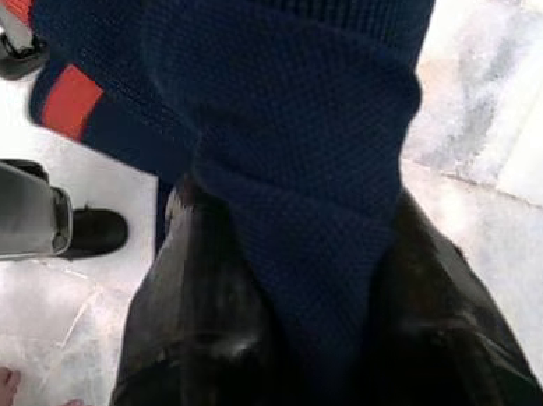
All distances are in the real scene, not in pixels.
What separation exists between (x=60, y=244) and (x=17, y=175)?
0.111m

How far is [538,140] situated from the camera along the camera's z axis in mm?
871

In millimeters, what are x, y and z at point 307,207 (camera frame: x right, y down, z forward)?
(4, 0, 58)

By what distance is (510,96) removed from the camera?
0.868m

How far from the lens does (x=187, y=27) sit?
6.2 centimetres

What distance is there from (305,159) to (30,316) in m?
0.798

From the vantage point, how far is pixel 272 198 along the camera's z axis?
0.058 meters

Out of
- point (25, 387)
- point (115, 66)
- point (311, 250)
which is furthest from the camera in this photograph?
point (25, 387)

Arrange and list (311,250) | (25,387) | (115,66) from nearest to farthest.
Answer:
1. (311,250)
2. (115,66)
3. (25,387)

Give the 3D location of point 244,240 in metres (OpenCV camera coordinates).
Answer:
(-0.003, 0.004, 0.060)

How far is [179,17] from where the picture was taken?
0.204ft

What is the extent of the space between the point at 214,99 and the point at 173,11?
0.011 metres

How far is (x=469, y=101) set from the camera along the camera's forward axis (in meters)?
0.859

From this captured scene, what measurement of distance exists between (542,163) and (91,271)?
2.233 ft

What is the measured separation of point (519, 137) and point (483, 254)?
0.599 feet

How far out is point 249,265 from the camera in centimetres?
6.0

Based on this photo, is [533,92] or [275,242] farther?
[533,92]

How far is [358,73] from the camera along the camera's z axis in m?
0.060

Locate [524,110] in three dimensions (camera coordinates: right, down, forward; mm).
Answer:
(374, -136, 870)

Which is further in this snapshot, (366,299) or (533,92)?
(533,92)

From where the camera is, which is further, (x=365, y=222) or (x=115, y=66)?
(x=115, y=66)

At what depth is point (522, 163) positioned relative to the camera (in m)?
0.866
